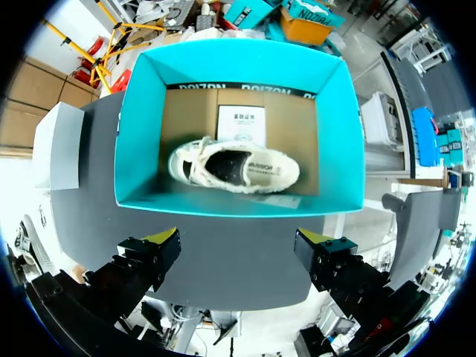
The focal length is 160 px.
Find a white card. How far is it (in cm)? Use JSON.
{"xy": [240, 122], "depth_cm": 34.6}
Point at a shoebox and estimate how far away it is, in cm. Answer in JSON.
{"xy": [174, 98], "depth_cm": 33.8}
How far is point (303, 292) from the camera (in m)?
0.36
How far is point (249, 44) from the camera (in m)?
0.20
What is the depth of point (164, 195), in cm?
29.9
